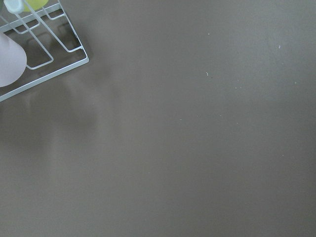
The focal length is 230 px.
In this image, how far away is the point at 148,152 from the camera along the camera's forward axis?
1.328 ft

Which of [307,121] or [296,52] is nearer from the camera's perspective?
[307,121]

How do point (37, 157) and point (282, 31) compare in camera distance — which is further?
point (282, 31)

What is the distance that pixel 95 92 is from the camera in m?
0.424

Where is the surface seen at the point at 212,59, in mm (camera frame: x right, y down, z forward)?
(107, -120, 452)

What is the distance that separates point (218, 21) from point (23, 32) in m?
0.383

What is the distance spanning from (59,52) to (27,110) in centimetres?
12.5

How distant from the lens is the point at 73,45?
43.9 cm

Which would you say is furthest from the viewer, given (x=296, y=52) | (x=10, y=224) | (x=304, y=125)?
(x=296, y=52)

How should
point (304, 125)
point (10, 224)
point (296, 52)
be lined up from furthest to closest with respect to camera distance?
point (296, 52)
point (304, 125)
point (10, 224)

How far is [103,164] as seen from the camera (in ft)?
1.299

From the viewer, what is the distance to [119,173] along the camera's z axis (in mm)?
394

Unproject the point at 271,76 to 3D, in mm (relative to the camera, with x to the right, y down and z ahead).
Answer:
(223, -86, 451)

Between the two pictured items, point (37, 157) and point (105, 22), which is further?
point (105, 22)

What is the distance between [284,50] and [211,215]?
35.4cm

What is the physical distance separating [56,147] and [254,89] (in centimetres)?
37.9

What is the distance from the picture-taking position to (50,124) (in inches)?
16.00

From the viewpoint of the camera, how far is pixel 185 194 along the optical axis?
1.287 feet

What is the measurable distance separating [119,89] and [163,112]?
9.3 cm

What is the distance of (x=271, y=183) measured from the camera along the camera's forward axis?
40.5 cm

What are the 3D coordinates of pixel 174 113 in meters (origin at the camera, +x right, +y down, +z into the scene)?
(0.031, -0.012, 0.423)

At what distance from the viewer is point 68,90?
1.383 ft

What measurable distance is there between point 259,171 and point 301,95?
0.173m
